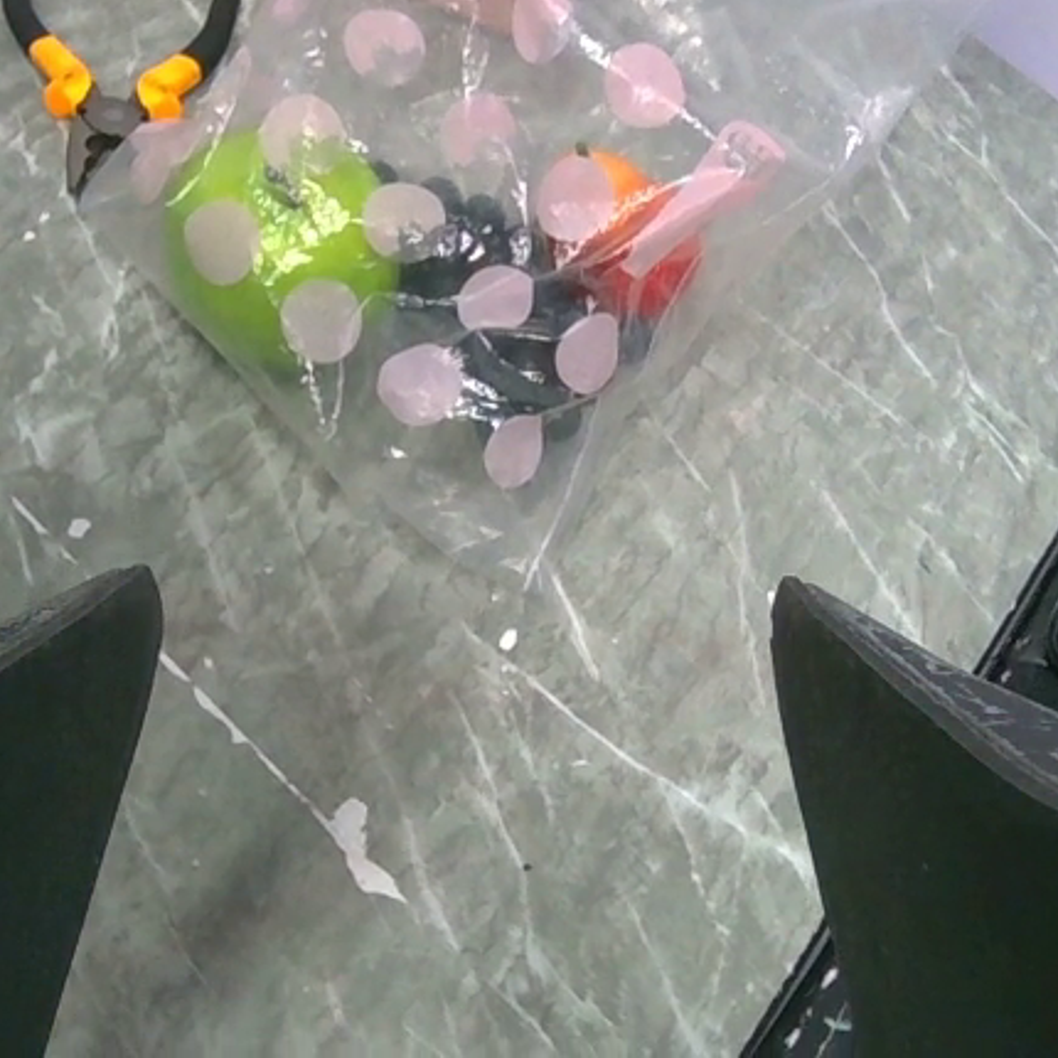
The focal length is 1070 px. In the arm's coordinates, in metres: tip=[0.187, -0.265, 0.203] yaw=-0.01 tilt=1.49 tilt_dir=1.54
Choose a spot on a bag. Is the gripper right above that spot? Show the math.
Bag: at (549, 25)
Where the gripper would land: (302, 899)
Offset right in the picture ≈ 0.032 m
Offset up in the picture ≈ 0.228 m
Picture right, in the arm's axes = (cos(yaw), sin(yaw)) = (cos(-0.01), sin(-0.01)) = (1.000, -0.010)
Picture up, in the arm's axes = (-sin(yaw), cos(yaw)) = (0.010, 1.000)
Move = offset right × picture right + offset up × picture up = 0.032 × (1.000, -0.010) + 0.228 × (0.010, 1.000) = (0.034, 0.228) m
Target = tip + move = (0.187, -0.265) + (0.034, 0.228) = (0.221, -0.037) m
Length of the move = √(0.034² + 0.228²) = 0.231 m
Lined up (within 0.02 m)? 0.231 ≥ 0.02, so no
